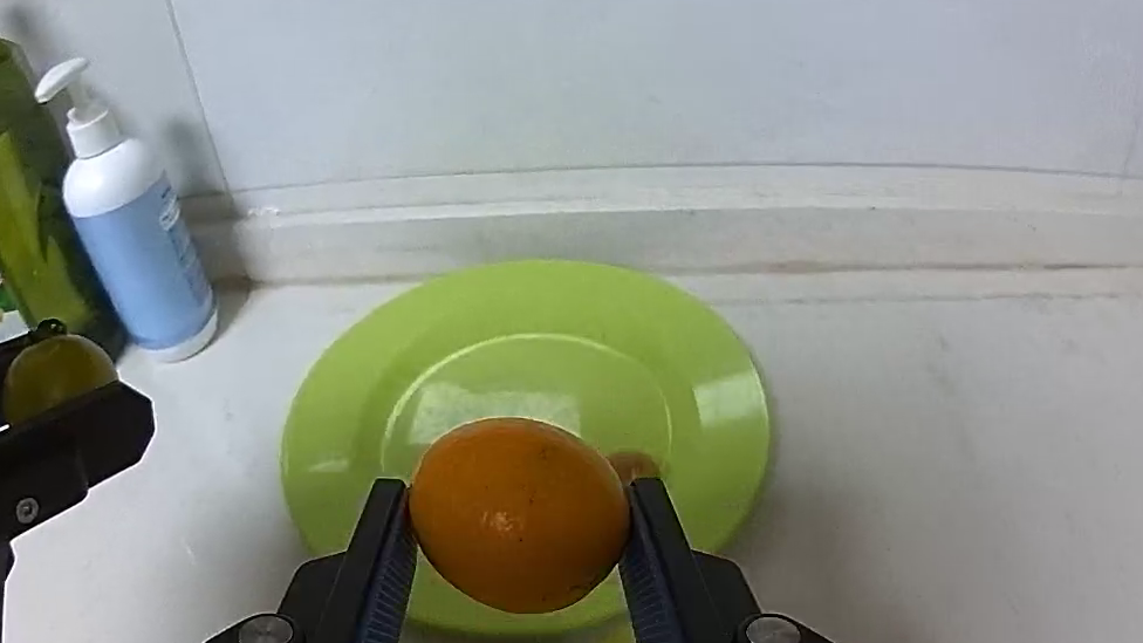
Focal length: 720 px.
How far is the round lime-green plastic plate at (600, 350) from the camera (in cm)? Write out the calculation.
Physical size ≈ 21.9 cm
Opposite edges: (291, 407), (766, 404)
Size in the image = sqrt((766 - 291)^2 + (407 - 404)^2) = 475 px
Distance from the camera = focal length * physical size / size in the image = 720 * 21.9 / 475 = 33.2 cm
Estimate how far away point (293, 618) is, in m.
0.076
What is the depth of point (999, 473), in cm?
27.2
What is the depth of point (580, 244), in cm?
40.8
